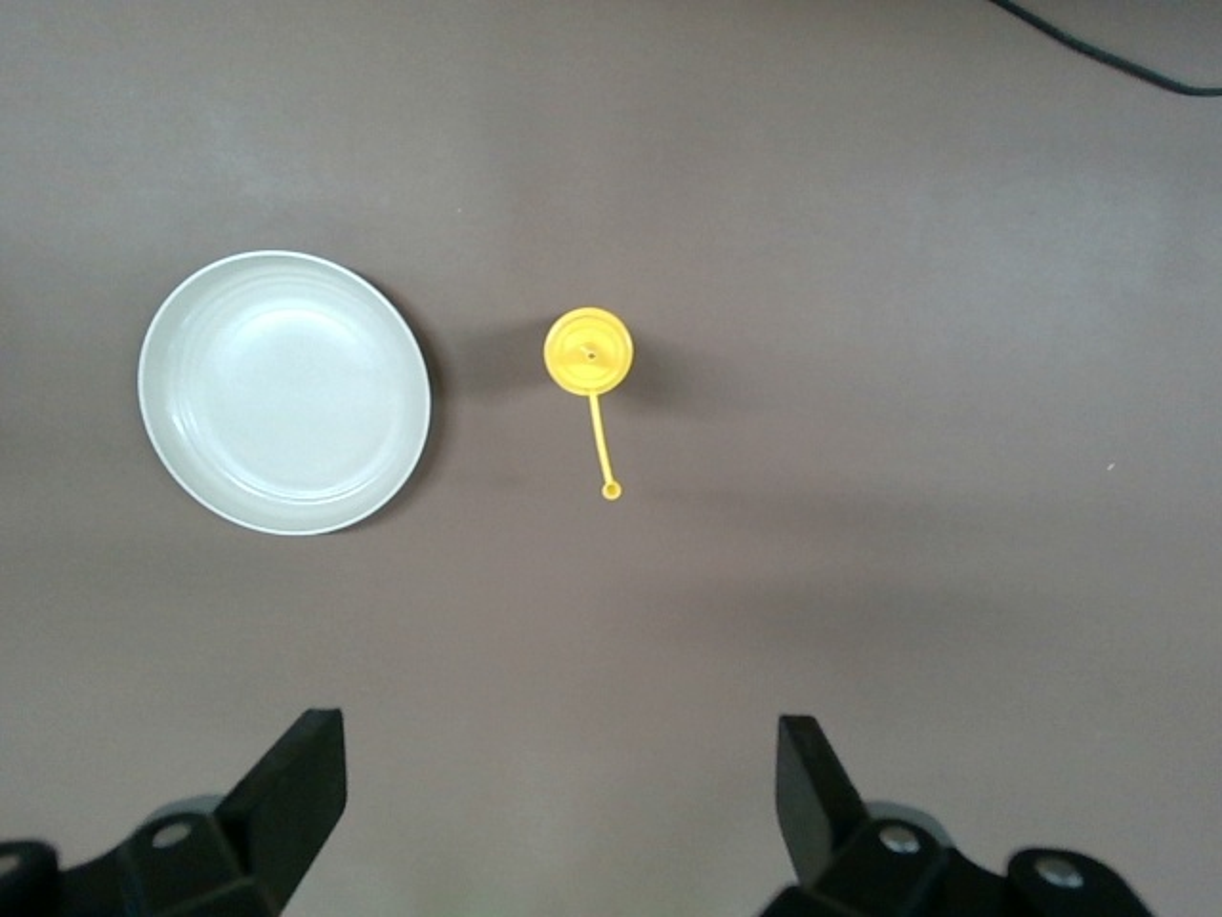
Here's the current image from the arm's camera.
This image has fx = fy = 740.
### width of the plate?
Close to 201 mm.

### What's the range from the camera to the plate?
528 mm.

